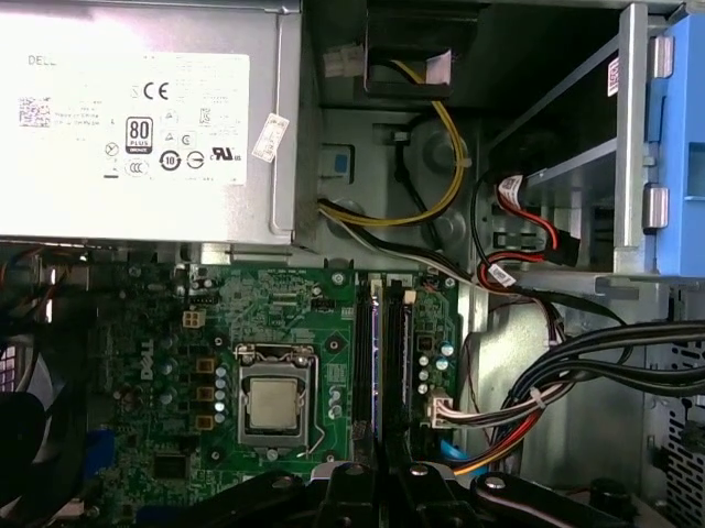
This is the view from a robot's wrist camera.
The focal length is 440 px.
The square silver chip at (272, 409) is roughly 1.2 in across.
